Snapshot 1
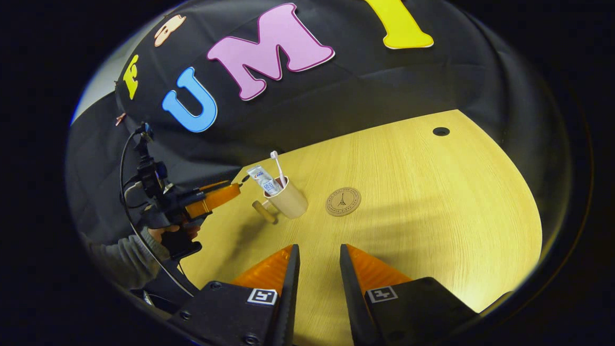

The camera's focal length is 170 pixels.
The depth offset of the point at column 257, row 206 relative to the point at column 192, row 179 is -53.5 centimetres.
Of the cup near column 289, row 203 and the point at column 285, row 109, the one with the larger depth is the point at column 285, row 109.
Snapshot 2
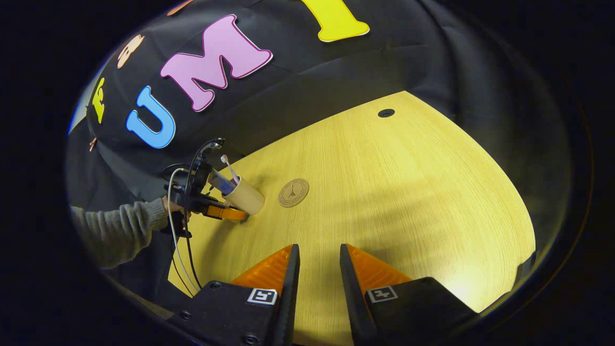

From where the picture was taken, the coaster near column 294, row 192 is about 41.3 centimetres away.
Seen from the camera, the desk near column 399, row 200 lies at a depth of 25.0 centimetres.
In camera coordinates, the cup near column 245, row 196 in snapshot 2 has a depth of 40.7 centimetres.
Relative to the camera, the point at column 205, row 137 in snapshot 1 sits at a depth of 71.5 centimetres.
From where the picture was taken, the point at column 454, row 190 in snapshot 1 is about 23.7 centimetres away.
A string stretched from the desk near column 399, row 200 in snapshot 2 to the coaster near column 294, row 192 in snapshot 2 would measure 24.8 centimetres.
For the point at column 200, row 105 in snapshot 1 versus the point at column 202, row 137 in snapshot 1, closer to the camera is the point at column 200, row 105 in snapshot 1.
